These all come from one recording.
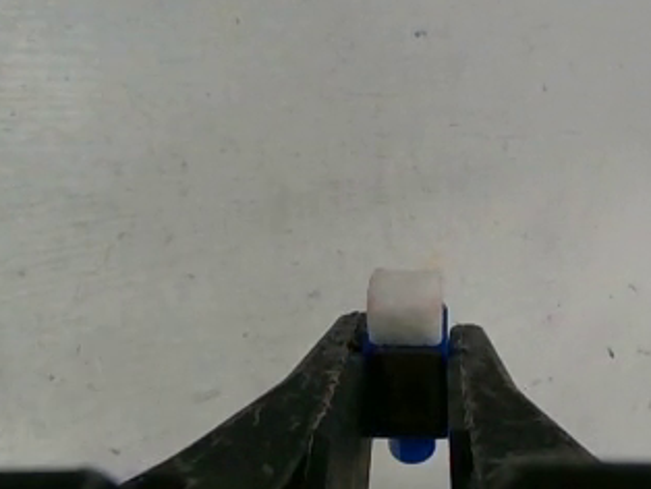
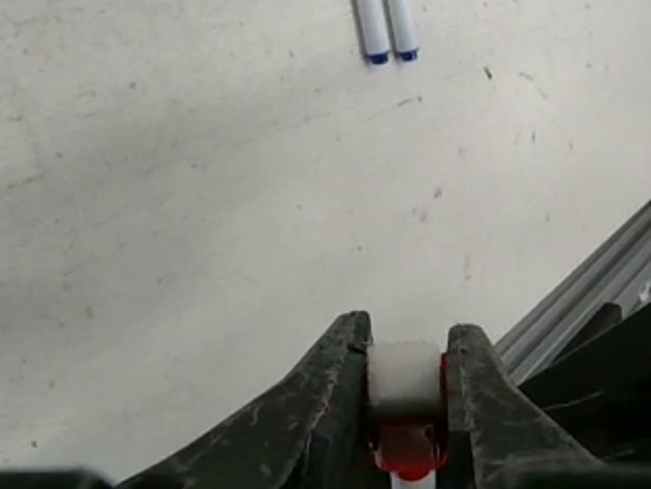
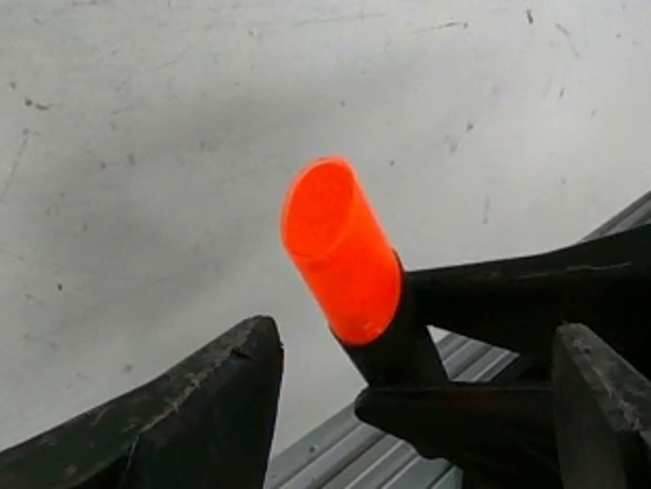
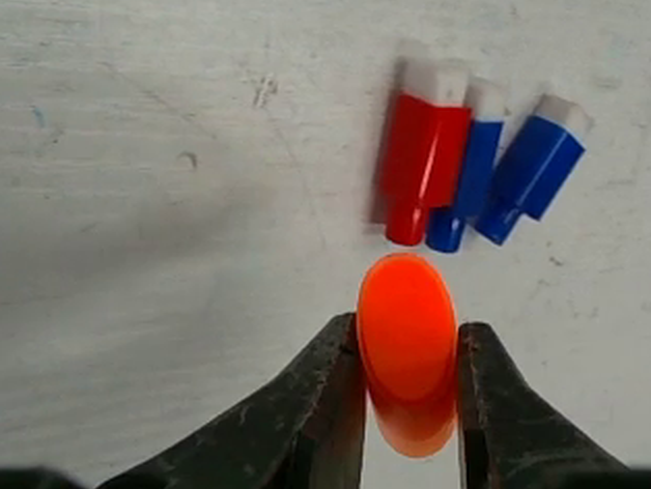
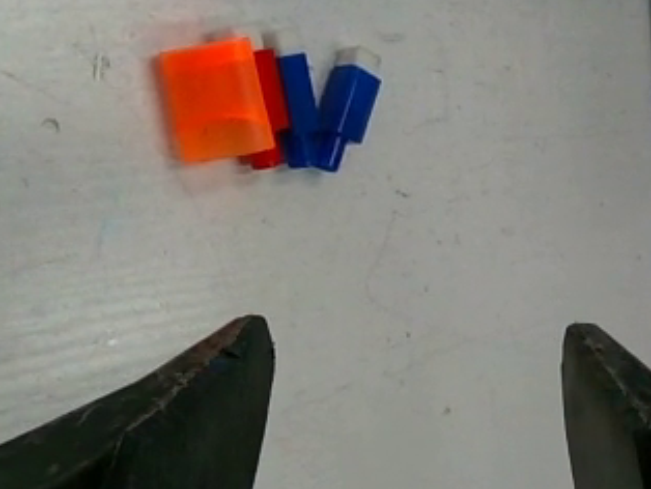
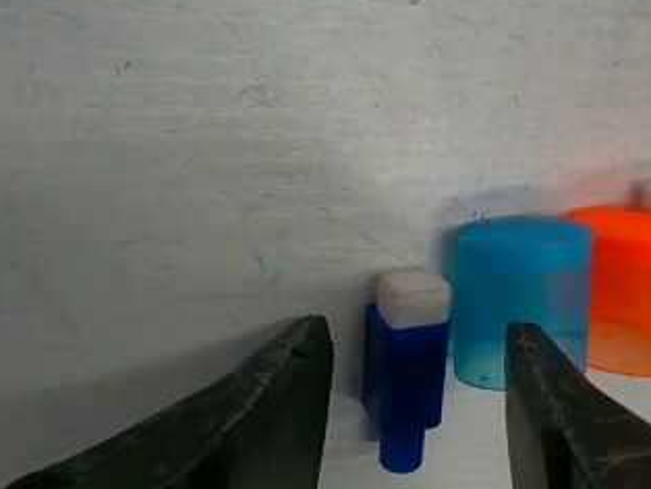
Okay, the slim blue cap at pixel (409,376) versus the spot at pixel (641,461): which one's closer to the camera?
The spot at pixel (641,461), I think.
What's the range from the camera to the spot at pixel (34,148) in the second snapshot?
I'd estimate 24.4 cm.
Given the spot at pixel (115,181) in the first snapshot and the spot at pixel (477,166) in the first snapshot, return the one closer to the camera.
It looks like the spot at pixel (115,181) in the first snapshot is nearer.
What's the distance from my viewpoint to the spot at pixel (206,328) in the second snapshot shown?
30.1 cm from the camera.
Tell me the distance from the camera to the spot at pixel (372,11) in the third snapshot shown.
I'd estimate 31.8 cm.
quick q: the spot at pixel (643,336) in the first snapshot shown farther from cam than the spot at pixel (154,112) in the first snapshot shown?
yes
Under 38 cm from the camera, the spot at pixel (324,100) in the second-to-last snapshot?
yes
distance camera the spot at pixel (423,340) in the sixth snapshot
It's about 14.7 cm away.
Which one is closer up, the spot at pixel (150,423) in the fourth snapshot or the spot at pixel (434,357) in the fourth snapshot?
The spot at pixel (434,357) in the fourth snapshot, by the look of it.
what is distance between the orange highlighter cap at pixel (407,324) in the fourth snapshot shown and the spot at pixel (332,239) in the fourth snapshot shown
Roughly 6.1 cm.
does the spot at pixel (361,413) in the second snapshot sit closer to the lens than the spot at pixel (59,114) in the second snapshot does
yes
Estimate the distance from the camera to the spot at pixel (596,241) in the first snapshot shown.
It's about 46.2 cm away.
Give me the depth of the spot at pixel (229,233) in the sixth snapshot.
I'd say 14.0 cm.
